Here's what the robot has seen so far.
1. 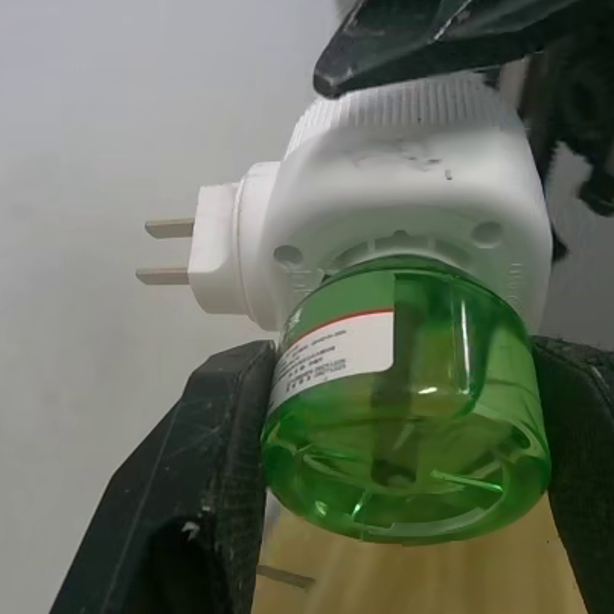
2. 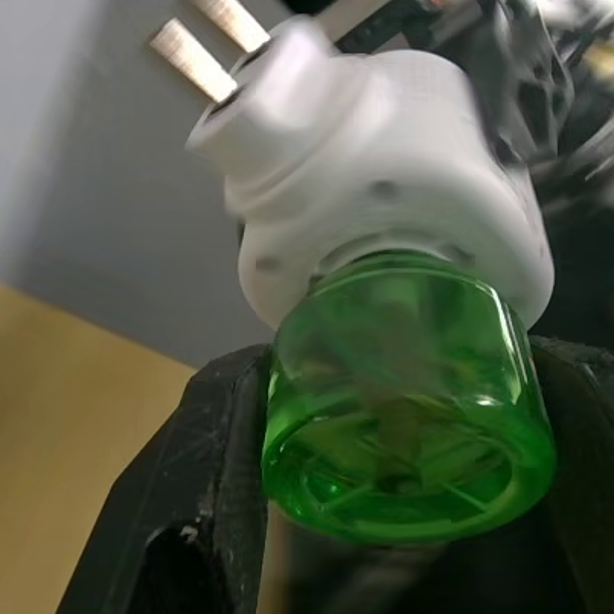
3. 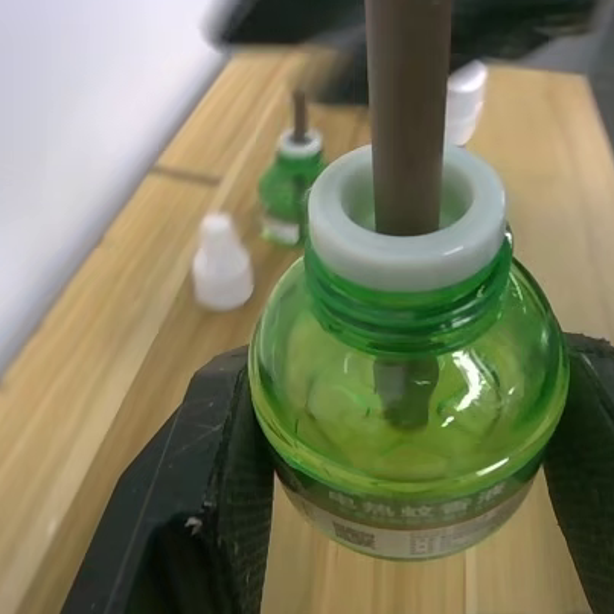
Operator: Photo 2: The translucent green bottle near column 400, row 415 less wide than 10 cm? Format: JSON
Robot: {"value": true}
